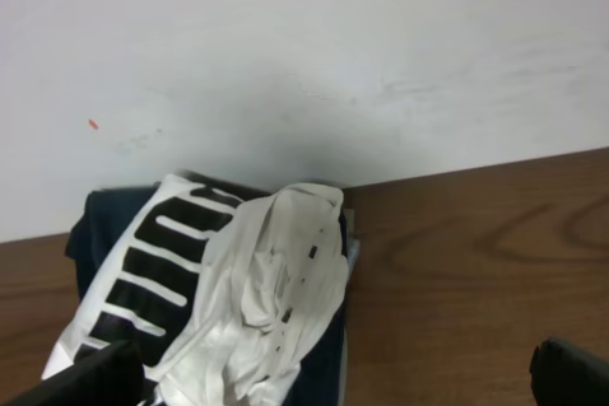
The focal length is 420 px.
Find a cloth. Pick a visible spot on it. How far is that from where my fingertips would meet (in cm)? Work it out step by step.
Where the fingertips would meet: at (333, 360), depth: about 9.5 cm
Cloth: at (268, 298), depth: about 32.9 cm
Forward = object depth - fingertip depth = 32.9 - 9.5 = 23.4 cm
Right of the fingertips: about -5.5 cm
Down from the fingertips: about 3.3 cm
Total distance = sqrt(forward^2 + right^2 + down^2) = sqrt(23.4^2 + (-5.5)^2 + 3.3^2) = 24.3 cm
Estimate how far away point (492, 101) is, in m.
0.417
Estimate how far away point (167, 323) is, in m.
0.319
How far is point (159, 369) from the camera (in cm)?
30.2
